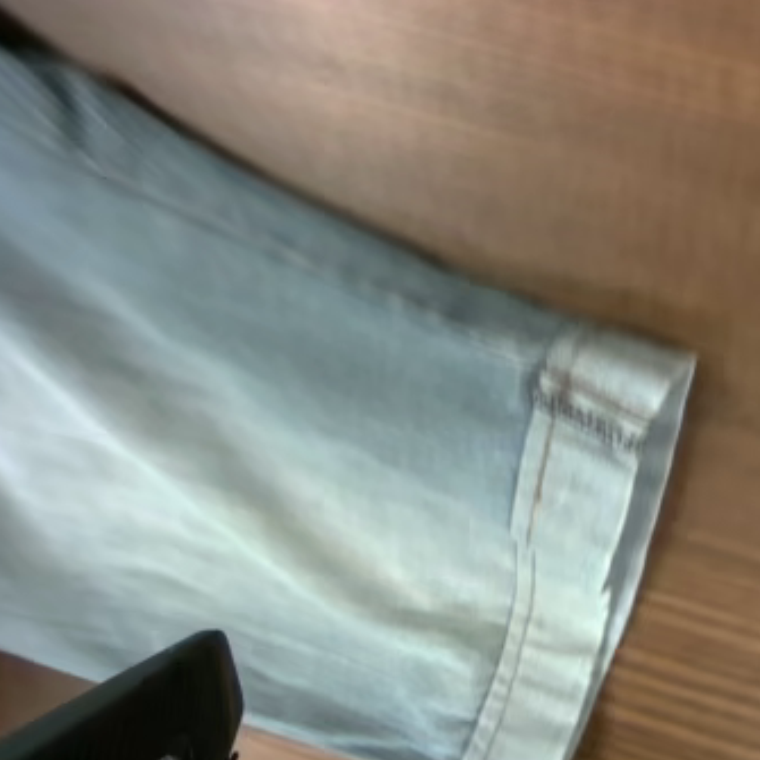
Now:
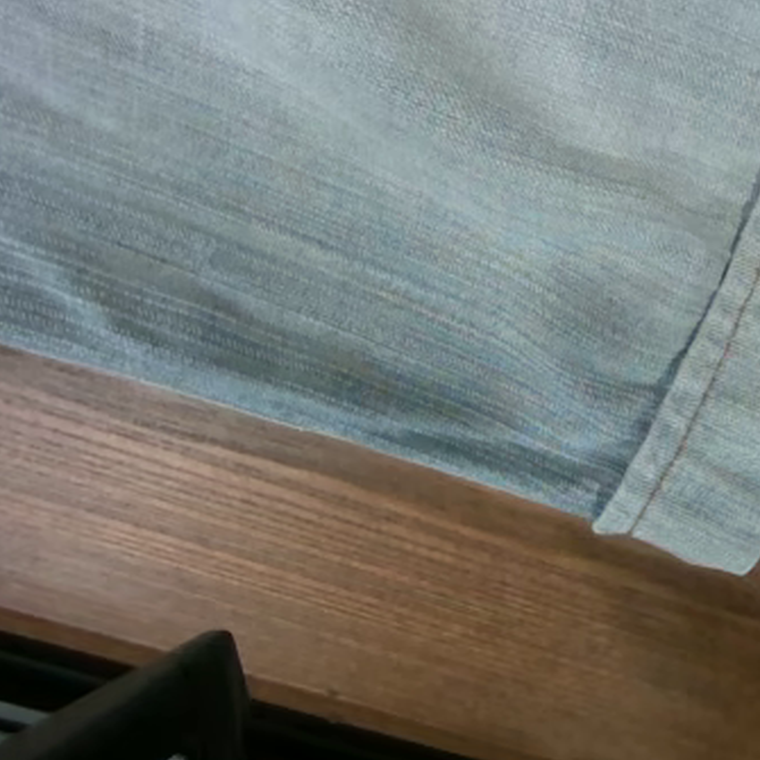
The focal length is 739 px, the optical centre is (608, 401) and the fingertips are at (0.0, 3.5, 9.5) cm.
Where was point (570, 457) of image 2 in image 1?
[436, 758]
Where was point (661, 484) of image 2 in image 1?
out of view
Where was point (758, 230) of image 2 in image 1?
[513, 639]
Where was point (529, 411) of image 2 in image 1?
[413, 730]
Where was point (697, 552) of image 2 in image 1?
out of view
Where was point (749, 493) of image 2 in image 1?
out of view
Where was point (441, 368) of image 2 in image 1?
[368, 707]
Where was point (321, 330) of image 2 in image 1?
[308, 687]
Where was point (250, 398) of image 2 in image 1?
[271, 727]
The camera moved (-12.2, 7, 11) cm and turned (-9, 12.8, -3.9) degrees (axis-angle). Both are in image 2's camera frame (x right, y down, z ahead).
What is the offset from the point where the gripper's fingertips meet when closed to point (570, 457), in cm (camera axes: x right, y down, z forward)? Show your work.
In image 1: (436, 758)
Lens distortion: small
Corrected for the turn = (436, 758) rotated by (9, -12.8, 3.9) degrees = (245, 628)
Parallax in x = 245 − 570 = -325 px
Pixels from centre = 245 − 608 = -363 px
Depth = (focal length × move right − pixels from centre × move ahead) ÷ parallax = (739 × (-12.2) − (-363) × 11) ÷ (-325) = (-9015.8 − (-3993)) ÷ (-325) = -5022.8 ÷ (-325) = 15.5 cm
Right of the camera = (x − centre x) × depth ÷ focal length = (570 − 608) × 15.5 ÷ 739 = -0.8 cm
Down from the camera = (y − centre y) × depth ÷ focal length = (457 − 401) × 15.5 ÷ 739 = 1.2 cm
Offset = (right, down, depth) − fingertips = (-0.8, 1.2, 15.5) − (0.0, 3.5, 9.5) = (-0.8, -2.3, 6.0) cm
Between the fingers? no
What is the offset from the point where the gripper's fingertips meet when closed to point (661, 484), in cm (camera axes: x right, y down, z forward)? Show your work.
In image 1: out of view, so can't triangulate
Depth by eye ≈ 14.6 cm
Right of the camera = (x − centre x) × depth ÷ focal length = (661 − 608) × 14.6 ÷ 739 = 1.0 cm
Down from the camera = (y − centre y) × depth ÷ focal length = (484 − 401) × 14.6 ÷ 739 = 1.6 cm
Offset = (right, down, depth) − fingertips = (1.0, 1.6, 14.6) − (0.0, 3.5, 9.5) = (1.0, -1.9, 5.1) cm
Between the fingers? no
